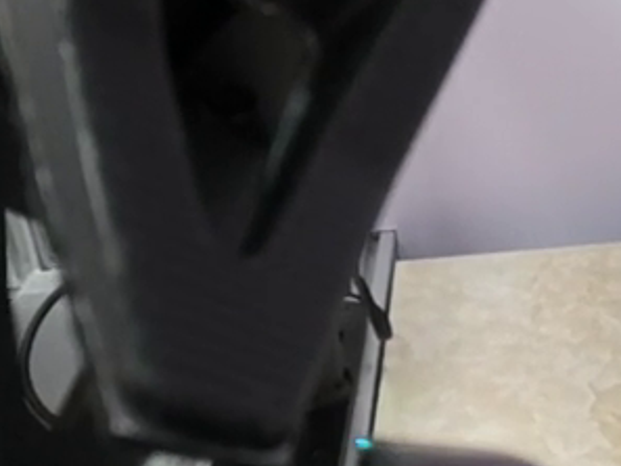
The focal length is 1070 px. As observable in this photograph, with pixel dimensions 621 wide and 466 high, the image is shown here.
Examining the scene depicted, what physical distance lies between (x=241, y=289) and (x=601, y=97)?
69.1cm

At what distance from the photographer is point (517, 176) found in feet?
2.525

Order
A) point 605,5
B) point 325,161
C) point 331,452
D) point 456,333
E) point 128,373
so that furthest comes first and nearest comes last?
1. point 605,5
2. point 456,333
3. point 331,452
4. point 325,161
5. point 128,373

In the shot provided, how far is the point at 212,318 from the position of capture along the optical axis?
0.263 ft

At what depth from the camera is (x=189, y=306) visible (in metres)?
0.079

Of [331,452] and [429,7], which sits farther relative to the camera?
[331,452]

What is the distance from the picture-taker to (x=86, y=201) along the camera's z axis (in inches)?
3.03

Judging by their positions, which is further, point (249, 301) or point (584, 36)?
point (584, 36)

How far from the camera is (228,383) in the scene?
0.080 meters

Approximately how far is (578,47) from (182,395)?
0.688 m

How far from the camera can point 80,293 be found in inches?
3.02

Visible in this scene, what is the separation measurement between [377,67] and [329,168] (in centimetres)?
1.5

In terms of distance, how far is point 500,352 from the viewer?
63.3cm

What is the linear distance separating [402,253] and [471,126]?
114 millimetres

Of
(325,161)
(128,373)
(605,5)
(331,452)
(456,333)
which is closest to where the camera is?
(128,373)

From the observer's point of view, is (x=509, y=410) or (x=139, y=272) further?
(x=509, y=410)

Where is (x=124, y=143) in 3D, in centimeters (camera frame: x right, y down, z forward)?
(-1.4, -0.7, 7.9)

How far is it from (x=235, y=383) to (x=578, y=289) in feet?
2.062

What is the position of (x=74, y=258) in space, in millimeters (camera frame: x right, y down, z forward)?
(-17, 2, 77)

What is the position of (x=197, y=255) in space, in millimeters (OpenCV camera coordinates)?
(-8, 2, 80)

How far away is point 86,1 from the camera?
82 millimetres

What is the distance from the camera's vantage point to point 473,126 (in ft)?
2.487
